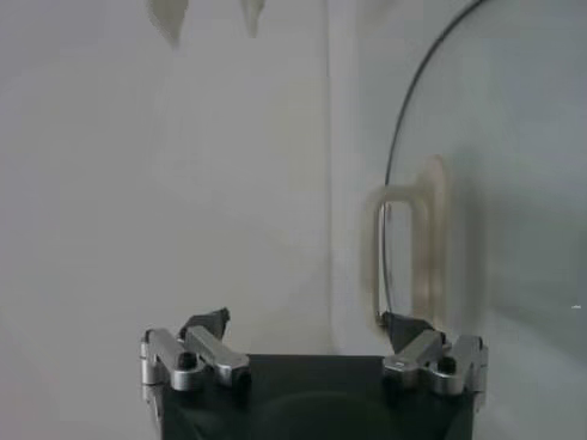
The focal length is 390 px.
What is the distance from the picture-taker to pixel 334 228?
60.3cm

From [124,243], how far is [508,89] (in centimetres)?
54.9

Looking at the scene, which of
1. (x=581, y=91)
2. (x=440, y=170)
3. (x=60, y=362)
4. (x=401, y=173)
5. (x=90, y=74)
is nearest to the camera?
(x=581, y=91)

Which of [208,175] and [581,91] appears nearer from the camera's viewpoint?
[581,91]

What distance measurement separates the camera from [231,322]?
0.64 m

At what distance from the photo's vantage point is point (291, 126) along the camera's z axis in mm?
596

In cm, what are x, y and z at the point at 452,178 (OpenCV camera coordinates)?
(10.5, -2.7, 26.0)

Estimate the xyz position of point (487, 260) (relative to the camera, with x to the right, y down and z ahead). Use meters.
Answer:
(0.113, 0.023, 0.230)

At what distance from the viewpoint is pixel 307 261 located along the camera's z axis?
63.4 cm

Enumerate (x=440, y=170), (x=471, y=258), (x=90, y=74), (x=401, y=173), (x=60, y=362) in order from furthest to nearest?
(x=60, y=362), (x=90, y=74), (x=401, y=173), (x=440, y=170), (x=471, y=258)

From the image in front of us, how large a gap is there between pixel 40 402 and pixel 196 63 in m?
0.58

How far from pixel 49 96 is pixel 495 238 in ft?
1.95

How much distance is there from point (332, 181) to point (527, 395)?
16.65 inches

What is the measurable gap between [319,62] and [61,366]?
2.033 feet

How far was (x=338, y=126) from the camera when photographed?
0.54 meters

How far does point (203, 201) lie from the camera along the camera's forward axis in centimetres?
60.0

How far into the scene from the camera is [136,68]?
1.831ft

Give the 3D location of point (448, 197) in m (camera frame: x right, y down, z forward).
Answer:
(0.105, -0.015, 0.265)

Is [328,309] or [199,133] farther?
[328,309]

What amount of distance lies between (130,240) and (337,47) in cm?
41.0

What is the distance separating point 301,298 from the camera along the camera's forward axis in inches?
25.36

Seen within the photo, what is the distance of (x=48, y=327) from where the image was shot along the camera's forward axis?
1.979ft

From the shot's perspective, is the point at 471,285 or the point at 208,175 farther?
the point at 208,175
